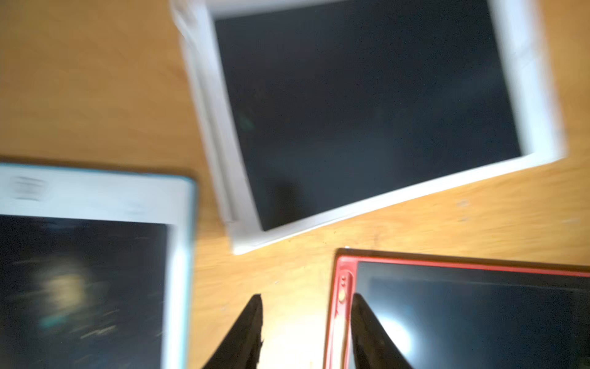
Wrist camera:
1. What's the camera depth reading for the white-framed tablet @ (97, 229)? [inches] Number only.
5.0
2. Sideways move to line up with the white-framed tablet @ (97, 229), please. [inches] Number only. Count right as positive.
-5.0
